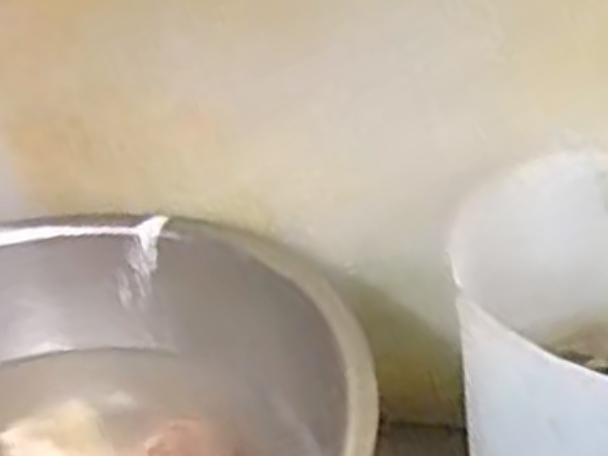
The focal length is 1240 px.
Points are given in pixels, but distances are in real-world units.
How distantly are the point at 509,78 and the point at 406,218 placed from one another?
82mm

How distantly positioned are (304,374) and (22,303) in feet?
0.492

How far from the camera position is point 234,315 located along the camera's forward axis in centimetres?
63.3

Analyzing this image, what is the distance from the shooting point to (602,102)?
51.8 centimetres

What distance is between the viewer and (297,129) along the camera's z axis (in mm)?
588

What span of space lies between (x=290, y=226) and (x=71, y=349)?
139 mm

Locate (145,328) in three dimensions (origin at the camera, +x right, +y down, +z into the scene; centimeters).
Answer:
(-8.0, 5.2, 64.2)

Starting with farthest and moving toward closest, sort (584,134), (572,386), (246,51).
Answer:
(246,51) > (584,134) > (572,386)

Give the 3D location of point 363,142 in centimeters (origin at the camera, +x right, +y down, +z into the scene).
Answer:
(2.8, -3.9, 57.2)

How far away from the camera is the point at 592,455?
0.426m

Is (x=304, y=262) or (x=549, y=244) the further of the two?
(x=304, y=262)

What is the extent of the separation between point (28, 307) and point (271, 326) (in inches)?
4.97

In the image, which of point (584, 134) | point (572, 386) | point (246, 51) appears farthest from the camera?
point (246, 51)

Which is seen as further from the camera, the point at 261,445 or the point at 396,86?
the point at 261,445

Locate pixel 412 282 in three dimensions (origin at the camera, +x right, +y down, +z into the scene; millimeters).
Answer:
(52, 26, 588)

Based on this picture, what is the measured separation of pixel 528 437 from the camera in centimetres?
45.3

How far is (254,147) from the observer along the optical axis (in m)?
0.611

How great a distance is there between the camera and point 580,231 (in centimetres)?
53.3

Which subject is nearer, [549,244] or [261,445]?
[549,244]

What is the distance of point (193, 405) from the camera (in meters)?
0.644

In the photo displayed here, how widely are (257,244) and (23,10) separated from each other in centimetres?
17.2

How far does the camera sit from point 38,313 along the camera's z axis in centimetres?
65.2
